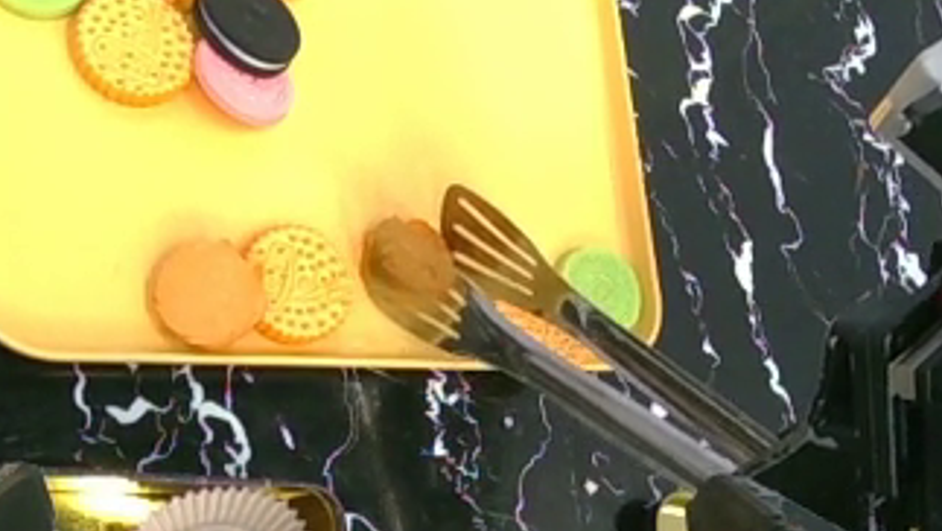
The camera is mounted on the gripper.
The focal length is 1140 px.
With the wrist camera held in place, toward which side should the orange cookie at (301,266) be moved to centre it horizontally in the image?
Right.
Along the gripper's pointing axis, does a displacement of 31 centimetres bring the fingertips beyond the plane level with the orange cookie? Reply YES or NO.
YES.
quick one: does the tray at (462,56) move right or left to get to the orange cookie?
Left.
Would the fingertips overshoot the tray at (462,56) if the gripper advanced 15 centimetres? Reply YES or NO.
NO.
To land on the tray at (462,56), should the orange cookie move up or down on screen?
Up.
